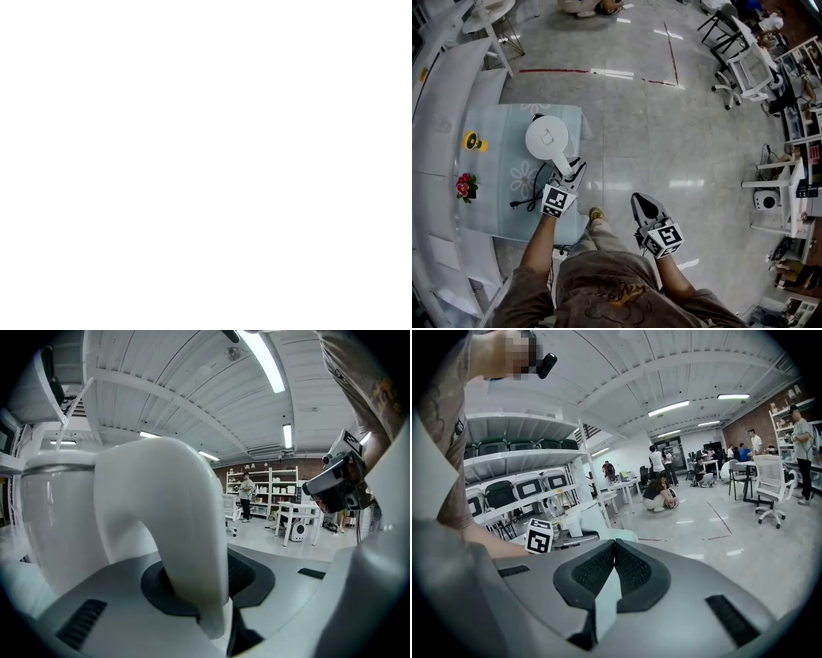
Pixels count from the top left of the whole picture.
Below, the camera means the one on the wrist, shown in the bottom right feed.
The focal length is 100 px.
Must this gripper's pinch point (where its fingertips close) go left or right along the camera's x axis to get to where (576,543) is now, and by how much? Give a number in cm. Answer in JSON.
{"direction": "left", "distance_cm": 9.5}

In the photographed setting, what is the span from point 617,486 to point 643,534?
1314mm

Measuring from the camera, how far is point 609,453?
507.6 cm

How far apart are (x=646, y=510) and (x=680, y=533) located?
1124 millimetres

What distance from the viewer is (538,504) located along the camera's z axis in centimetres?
430.4

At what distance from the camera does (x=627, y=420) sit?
127.84 inches

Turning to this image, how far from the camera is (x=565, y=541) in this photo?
218mm

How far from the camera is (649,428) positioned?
4.248m

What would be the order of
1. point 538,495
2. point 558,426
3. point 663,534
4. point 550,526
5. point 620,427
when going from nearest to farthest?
point 550,526, point 538,495, point 558,426, point 663,534, point 620,427

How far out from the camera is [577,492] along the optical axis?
171.4 centimetres

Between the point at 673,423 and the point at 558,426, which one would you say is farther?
the point at 673,423

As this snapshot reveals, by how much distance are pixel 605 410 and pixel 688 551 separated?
364.1 cm

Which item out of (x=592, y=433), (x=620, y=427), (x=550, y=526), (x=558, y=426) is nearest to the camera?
(x=550, y=526)

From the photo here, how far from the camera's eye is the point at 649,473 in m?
4.178

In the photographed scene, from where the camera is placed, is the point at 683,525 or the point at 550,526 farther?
the point at 683,525

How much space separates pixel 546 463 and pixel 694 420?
6.178 m

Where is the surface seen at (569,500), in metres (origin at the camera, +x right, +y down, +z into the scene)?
(-1.869, 0.326, 3.548)

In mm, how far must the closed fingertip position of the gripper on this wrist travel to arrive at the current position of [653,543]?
1398

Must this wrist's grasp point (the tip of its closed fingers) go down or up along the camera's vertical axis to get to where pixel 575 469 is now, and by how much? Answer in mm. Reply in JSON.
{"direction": "up", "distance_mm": 454}

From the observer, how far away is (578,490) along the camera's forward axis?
1.695 metres

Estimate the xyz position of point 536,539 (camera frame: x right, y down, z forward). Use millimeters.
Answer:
(-188, 109, 175)

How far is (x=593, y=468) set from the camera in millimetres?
1388

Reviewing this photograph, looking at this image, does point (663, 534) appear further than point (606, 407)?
No

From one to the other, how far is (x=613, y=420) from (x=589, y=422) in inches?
43.54

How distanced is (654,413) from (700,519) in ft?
9.451

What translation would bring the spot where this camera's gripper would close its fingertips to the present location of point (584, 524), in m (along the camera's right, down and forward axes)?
(-0.102, 0.054, 0.199)

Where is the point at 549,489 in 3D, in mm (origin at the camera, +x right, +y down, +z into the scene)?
(-762, -28, 962)
